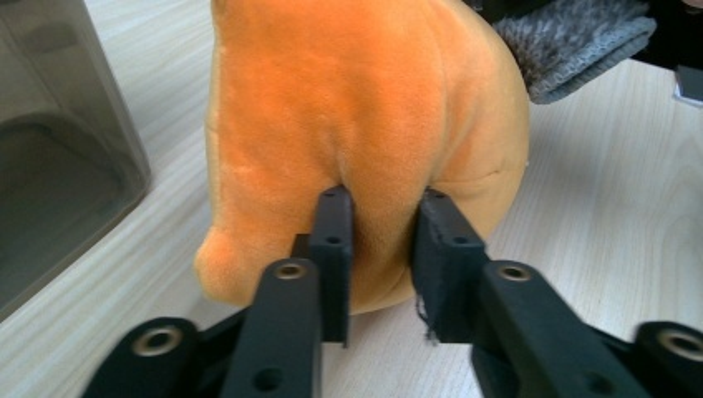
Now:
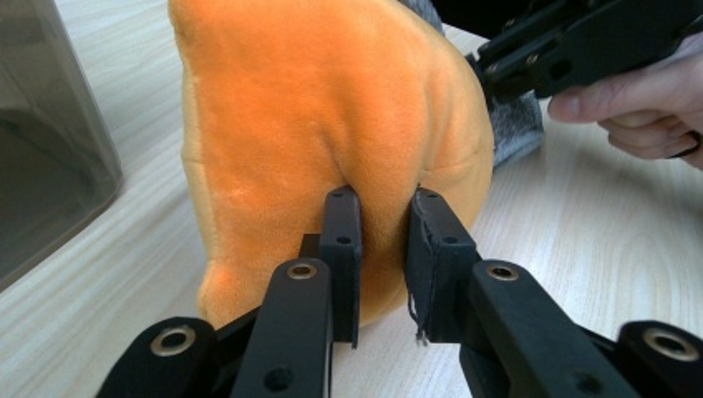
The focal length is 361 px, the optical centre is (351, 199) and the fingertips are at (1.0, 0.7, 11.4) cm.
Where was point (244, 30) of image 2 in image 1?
[273, 8]
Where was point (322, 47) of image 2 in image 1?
[346, 40]
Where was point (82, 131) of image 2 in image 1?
[112, 131]
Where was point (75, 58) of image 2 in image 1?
[105, 59]
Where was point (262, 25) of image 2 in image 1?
[291, 7]
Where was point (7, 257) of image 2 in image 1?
[46, 255]
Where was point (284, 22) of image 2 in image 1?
[312, 7]
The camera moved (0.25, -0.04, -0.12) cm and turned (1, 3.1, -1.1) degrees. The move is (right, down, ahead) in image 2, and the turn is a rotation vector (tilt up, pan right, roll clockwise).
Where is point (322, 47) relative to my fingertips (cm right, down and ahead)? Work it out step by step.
Match in image 1: (346, 40)
Lens distortion: small
Without the rotation = (346, 40) rotated by (-1, -3.1, 1.1) degrees = (330, 47)
Disparity in x = 330 − 322 = 8 px, too small to triangulate
Depth by eye ≈ 9.5 cm
Right of the camera = (x − centre x) × depth / focal length = (322 − 351) × 9.5 / 361 = -0.8 cm
Down from the camera = (y − centre y) × depth / focal length = (47 − 199) × 9.5 / 361 = -4.0 cm
Offset = (right, down, depth) − fingertips = (-0.8, -4.0, 9.5) − (1.0, 0.7, 11.4) = (-1.8, -4.7, -1.9) cm
Is that point where the fingertips would close? no
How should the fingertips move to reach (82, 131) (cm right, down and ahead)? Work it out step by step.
Match in image 1: (112, 131)
Lens distortion: small
Without the rotation = (112, 131) rotated by (-1, -3.1, 1.1) degrees = (85, 130)
Disparity in x = 85 − 82 = 3 px, too small to triangulate
Depth by eye ≈ 15.8 cm
Right of the camera = (x − centre x) × depth / focal length = (82 − 351) × 15.8 / 361 = -11.8 cm
Down from the camera = (y − centre y) × depth / focal length = (131 − 199) × 15.8 / 361 = -3.0 cm
Offset = (right, down, depth) − fingertips = (-11.8, -3.0, 15.8) − (1.0, 0.7, 11.4) = (-12.8, -3.7, 4.4) cm
Is that point where the fingertips would close? no
